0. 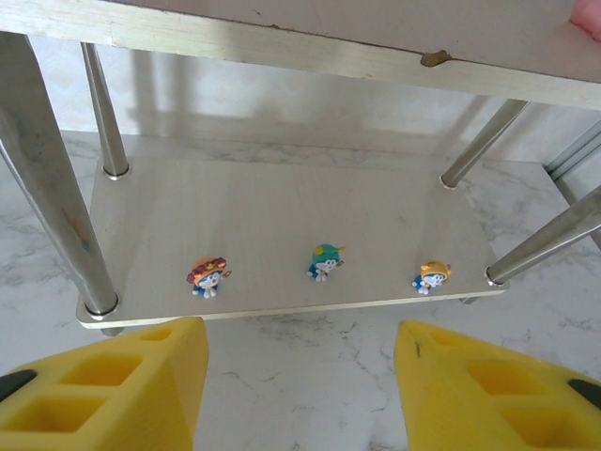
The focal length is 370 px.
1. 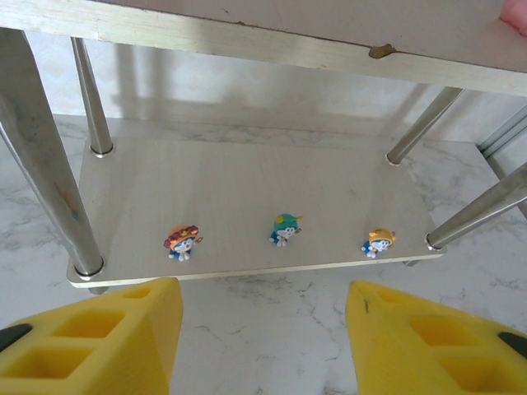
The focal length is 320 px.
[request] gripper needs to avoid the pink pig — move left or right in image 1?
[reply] Left.
